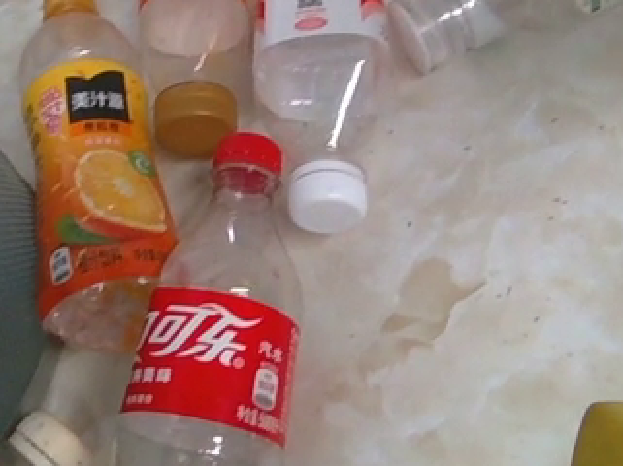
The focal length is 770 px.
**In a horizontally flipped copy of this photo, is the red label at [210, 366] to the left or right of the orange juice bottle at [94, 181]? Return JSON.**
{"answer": "left"}

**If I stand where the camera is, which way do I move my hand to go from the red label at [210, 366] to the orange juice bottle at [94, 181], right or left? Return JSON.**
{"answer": "left"}

